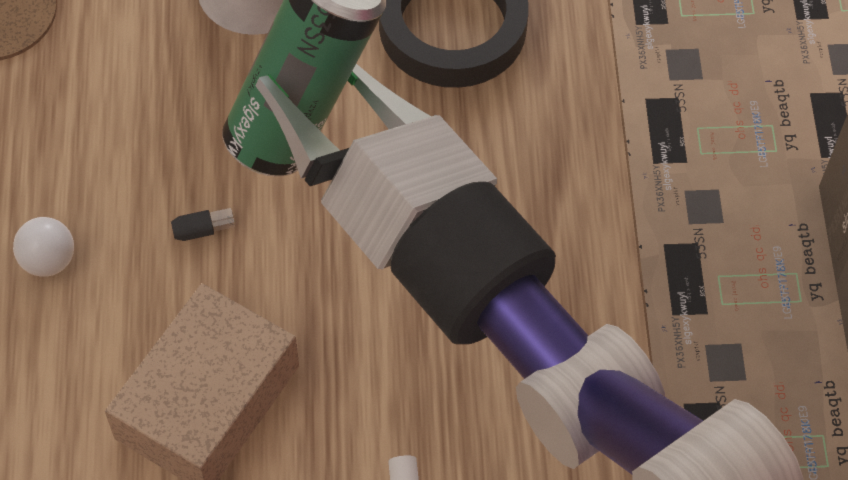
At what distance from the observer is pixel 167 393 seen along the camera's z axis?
1139 mm

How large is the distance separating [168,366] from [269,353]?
64 mm

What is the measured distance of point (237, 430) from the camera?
1146mm

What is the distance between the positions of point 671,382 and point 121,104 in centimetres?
83.8

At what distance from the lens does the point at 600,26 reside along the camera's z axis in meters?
1.335

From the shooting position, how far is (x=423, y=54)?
129.2cm

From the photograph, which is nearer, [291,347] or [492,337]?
[492,337]

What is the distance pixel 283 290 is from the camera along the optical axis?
48.34 inches

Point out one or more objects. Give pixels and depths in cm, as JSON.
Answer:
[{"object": "box", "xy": [203, 387], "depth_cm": 114.2}, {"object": "ball", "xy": [43, 246], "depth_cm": 119.9}]

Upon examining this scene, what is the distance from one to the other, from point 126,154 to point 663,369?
2.750ft

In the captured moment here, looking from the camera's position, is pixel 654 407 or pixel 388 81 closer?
pixel 654 407

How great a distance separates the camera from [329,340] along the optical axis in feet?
3.971

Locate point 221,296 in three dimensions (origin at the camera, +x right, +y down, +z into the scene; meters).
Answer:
(-0.130, 0.036, 1.172)

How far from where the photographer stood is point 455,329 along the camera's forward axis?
0.978 metres

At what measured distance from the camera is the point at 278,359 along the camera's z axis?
3.779 feet

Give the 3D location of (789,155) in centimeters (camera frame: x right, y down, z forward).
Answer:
(41.6, -9.6, 207.8)

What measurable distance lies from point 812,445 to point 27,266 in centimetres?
98.8

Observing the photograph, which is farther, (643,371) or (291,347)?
(291,347)
